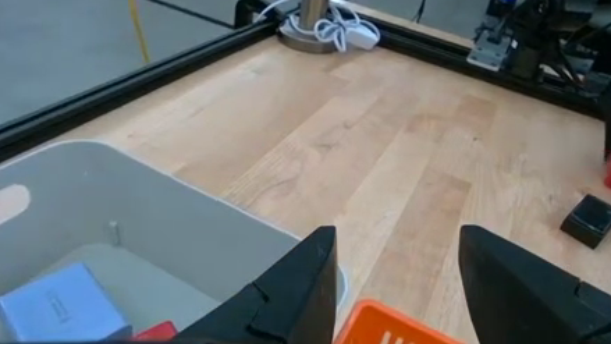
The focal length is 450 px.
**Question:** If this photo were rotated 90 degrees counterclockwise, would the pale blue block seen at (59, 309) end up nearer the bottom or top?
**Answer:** Bottom

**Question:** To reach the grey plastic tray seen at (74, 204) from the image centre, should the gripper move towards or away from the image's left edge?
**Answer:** Towards

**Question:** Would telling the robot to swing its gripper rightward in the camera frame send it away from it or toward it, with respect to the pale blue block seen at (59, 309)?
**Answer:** Away from it

